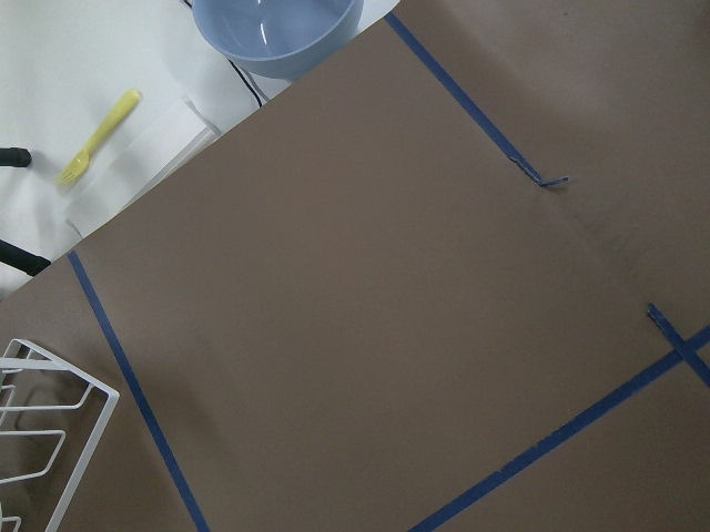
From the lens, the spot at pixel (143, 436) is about 46.7 cm away.
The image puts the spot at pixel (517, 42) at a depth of 47.1 cm.
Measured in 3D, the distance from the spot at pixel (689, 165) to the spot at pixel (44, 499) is 63.2 cm.
